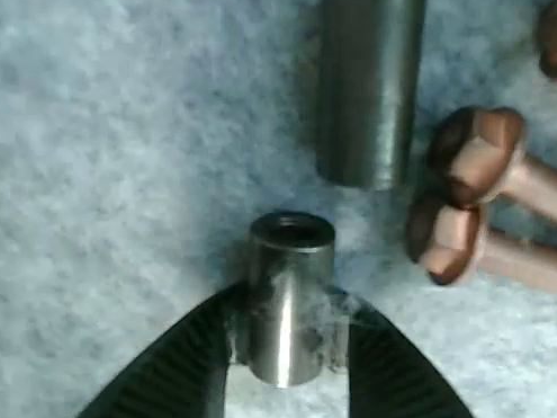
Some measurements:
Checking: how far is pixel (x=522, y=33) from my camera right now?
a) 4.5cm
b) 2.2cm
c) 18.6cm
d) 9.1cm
d)
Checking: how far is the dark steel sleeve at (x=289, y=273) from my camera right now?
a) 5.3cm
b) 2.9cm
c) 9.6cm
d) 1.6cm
c)
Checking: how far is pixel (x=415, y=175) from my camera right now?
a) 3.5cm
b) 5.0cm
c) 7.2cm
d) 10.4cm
d)
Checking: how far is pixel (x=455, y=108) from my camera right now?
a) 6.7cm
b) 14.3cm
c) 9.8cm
c)
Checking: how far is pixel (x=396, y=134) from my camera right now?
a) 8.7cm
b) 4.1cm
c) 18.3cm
a)
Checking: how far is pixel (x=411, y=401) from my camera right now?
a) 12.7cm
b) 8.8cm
b)
